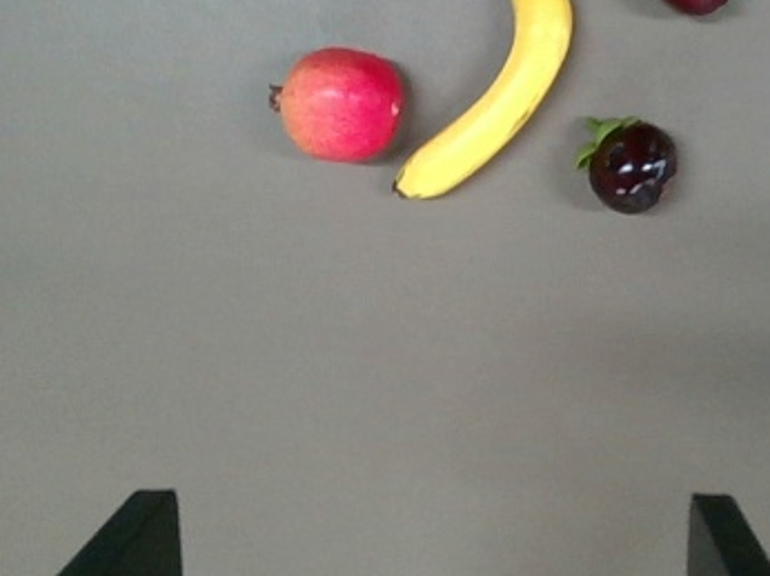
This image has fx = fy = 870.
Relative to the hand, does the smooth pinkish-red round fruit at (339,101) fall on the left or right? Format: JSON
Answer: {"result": "left"}
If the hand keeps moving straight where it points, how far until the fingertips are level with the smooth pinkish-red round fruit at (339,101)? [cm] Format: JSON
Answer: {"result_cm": 39.2}
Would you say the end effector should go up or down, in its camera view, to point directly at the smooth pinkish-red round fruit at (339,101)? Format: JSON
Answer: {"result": "up"}
